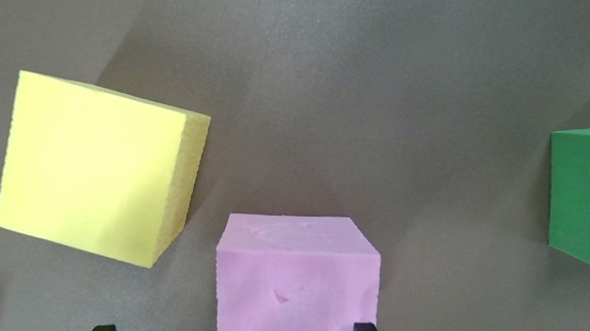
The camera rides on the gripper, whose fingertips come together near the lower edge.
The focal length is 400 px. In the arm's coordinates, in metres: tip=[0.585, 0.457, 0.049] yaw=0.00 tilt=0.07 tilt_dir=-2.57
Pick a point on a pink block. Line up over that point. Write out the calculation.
Pink block: at (297, 276)
Where the gripper would land: (236, 330)
Offset right in the picture: about 0.024 m
Offset up in the picture: about 0.027 m
Picture right, in the arm's axes = (cos(yaw), sin(yaw)) = (cos(0.00), sin(0.00)) = (1.000, 0.000)
Picture up, in the arm's axes = (-sin(yaw), cos(yaw)) = (0.000, 1.000)
Move = offset right * picture right + offset up * picture up = 0.024 * (1.000, 0.000) + 0.027 * (0.000, 1.000) = (0.024, 0.027) m
Goal = tip + move = (0.585, 0.457) + (0.024, 0.027) = (0.609, 0.484) m
Length of the move = sqrt(0.024^2 + 0.027^2) = 0.036 m
Lined up already (within 0.02 m)? 0.036 >= 0.02, so no
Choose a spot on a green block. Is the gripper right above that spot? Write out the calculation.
Green block: at (570, 144)
Where the gripper would land: (236, 330)
Offset right in the picture: about 0.154 m
Offset up in the picture: about 0.073 m
Picture right, in the arm's axes = (cos(yaw), sin(yaw)) = (cos(0.00), sin(0.00)) = (1.000, 0.000)
Picture up, in the arm's axes = (-sin(yaw), cos(yaw)) = (0.000, 1.000)
Move = offset right * picture right + offset up * picture up = 0.154 * (1.000, 0.000) + 0.073 * (0.000, 1.000) = (0.154, 0.073) m
Goal = tip + move = (0.585, 0.457) + (0.154, 0.073) = (0.739, 0.530) m
Length of the move = sqrt(0.154^2 + 0.073^2) = 0.170 m
Lined up (within 0.02 m)? 0.170 >= 0.02, so no
